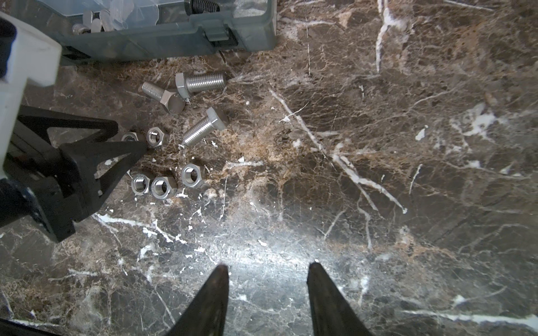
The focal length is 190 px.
How close are the fingertips to the grey organiser box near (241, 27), distance-wise? Round it. Reply in plain English.
Around 7 in to the grey organiser box.
